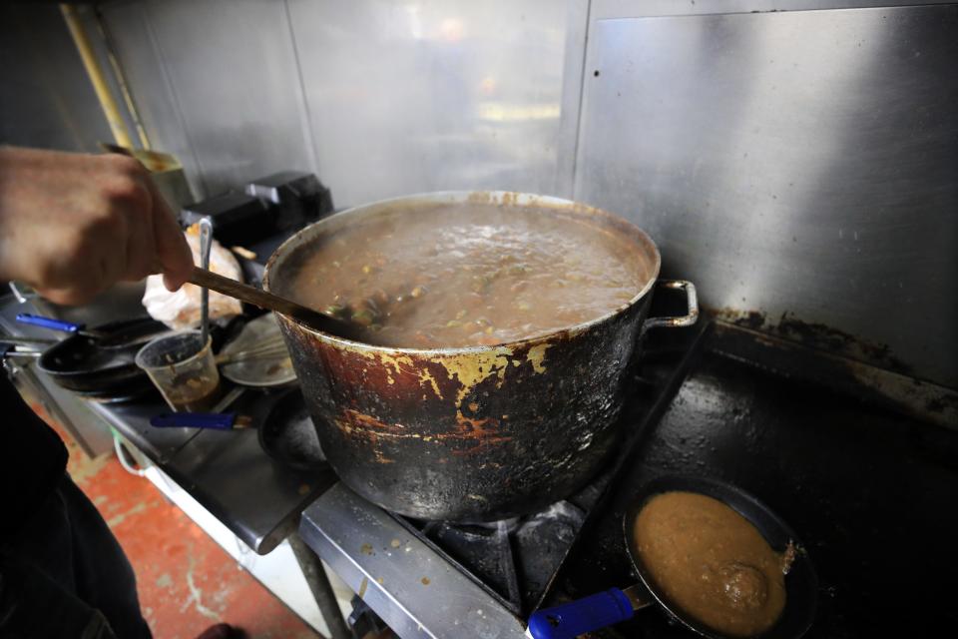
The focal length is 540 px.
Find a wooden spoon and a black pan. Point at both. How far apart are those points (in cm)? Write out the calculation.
Wooden spoon: at (272, 303), depth ~ 57.8 cm
Black pan: at (100, 361), depth ~ 97.5 cm
Difference in the image plane ~ 47.2 cm
Depth difference = 97.5 - 57.8 = 39.7 cm
Total distance = sqrt(difference in the image plane**2 + depth difference**2) = sqrt(47.2**2 + 39.7**2) = 61.7 cm
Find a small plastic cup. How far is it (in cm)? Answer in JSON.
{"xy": [183, 370], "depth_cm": 87.4}
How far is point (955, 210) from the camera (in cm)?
72.5
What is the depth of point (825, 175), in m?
0.79
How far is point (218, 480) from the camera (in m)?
0.80
